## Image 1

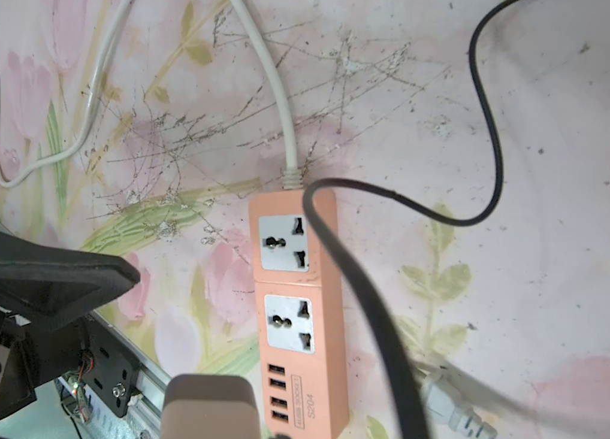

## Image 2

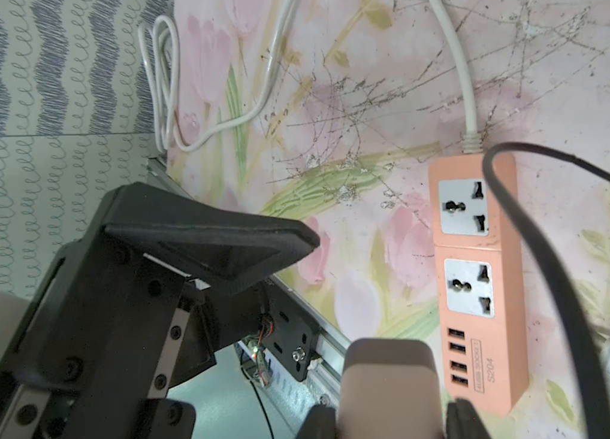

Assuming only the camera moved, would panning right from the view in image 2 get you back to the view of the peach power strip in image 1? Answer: yes
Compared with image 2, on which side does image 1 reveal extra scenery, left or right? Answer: right
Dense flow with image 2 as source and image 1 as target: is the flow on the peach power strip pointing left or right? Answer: left
